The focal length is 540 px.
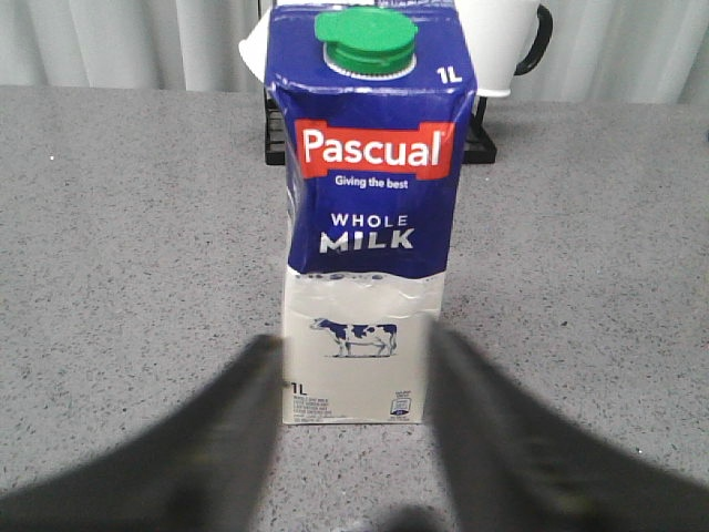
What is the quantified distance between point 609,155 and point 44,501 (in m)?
0.607

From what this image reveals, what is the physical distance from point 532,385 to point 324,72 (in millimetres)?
228

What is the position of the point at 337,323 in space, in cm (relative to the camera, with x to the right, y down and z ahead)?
(-0.8, 3.5, 23.9)

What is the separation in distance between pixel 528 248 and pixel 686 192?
203mm

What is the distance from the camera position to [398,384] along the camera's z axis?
0.272 meters

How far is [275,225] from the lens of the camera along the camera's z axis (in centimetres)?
44.3

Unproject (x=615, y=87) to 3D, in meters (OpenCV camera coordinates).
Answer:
(0.327, -0.197, 0.694)

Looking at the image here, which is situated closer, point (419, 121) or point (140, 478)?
point (140, 478)

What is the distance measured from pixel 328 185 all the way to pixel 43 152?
1.424 ft

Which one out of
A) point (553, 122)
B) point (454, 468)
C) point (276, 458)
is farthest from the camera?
point (553, 122)

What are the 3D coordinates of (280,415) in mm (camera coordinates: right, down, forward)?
(-21, 48, 154)

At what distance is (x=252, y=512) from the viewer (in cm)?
11.8

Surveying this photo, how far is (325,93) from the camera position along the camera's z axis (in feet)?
0.601

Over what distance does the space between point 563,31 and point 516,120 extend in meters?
0.115

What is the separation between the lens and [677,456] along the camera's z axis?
0.213 ft

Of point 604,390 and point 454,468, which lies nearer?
point 604,390

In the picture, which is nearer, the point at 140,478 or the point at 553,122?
the point at 140,478

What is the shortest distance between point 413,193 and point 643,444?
5.25 inches

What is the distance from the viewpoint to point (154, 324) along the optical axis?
0.348 m

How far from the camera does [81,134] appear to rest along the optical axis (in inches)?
21.79

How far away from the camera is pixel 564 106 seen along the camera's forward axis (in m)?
0.683

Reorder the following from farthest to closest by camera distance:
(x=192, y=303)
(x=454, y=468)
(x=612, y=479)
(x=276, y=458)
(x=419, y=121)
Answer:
(x=192, y=303), (x=276, y=458), (x=419, y=121), (x=454, y=468), (x=612, y=479)

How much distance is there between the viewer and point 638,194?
1.686 ft
